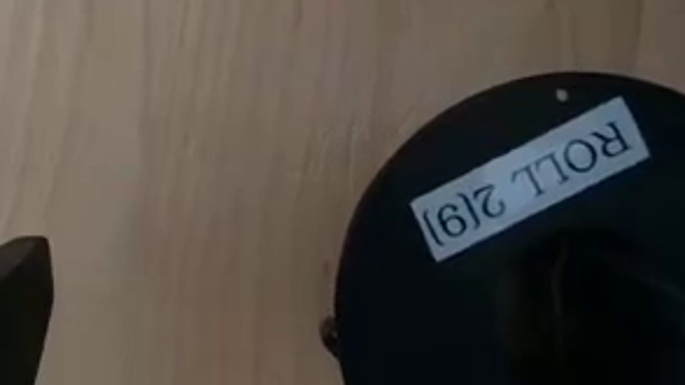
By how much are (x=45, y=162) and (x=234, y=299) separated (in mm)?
47

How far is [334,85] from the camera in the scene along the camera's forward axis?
0.144 m

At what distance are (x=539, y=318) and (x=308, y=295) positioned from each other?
4.8 cm

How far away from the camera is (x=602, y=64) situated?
143 mm

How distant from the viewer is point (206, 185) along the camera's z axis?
5.68 inches

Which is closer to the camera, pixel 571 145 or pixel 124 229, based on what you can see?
pixel 571 145

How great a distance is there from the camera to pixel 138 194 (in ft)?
0.474

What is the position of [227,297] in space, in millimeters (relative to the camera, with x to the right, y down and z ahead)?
(-22, 20, 144)

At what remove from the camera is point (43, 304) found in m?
0.101

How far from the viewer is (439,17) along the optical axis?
0.472ft

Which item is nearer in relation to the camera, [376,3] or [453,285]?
[453,285]

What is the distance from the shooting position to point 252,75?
144mm

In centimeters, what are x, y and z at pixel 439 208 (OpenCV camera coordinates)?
(1.3, 0.2, 11.0)

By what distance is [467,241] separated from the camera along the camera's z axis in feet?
0.358

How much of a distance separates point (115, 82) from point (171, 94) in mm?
12
